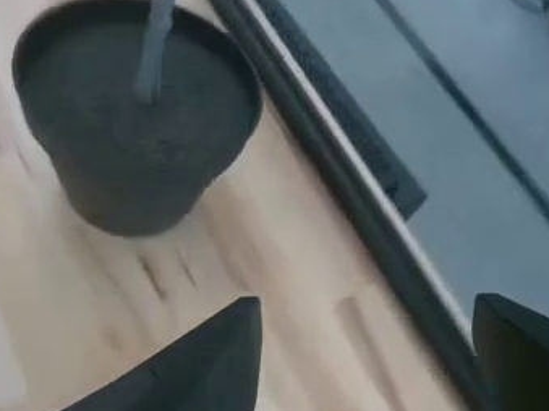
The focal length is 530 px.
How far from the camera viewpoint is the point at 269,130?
41.7 cm

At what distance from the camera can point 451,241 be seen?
1592mm

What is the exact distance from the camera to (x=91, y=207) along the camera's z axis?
1.014 feet

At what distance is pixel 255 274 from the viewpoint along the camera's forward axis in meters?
0.345

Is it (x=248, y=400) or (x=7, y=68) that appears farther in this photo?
(x=7, y=68)

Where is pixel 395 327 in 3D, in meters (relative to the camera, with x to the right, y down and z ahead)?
(0.084, 0.084, 0.353)

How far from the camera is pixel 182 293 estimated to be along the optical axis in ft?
1.064

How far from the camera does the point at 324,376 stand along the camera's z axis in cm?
32.1

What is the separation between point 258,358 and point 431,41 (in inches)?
90.04

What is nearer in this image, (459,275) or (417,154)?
(459,275)

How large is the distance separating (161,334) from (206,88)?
14.3cm

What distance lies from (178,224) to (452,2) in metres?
2.428

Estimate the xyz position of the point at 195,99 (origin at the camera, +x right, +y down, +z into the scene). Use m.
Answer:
(-0.043, -0.058, 0.297)

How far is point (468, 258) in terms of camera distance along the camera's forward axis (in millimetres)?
1578

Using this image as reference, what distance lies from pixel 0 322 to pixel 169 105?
0.476 feet

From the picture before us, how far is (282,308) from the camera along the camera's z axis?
338mm

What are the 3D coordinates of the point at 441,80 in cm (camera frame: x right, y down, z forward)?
(66.0, -49.5, 204.3)

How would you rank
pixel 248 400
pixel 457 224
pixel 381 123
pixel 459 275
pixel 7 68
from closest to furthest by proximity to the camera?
pixel 248 400 < pixel 7 68 < pixel 459 275 < pixel 457 224 < pixel 381 123

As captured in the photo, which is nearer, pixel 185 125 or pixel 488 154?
pixel 185 125

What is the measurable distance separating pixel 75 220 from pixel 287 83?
0.200 metres

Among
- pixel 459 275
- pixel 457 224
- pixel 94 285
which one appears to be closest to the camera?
pixel 94 285

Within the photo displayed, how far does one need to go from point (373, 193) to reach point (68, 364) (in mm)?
231

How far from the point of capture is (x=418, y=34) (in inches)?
85.19
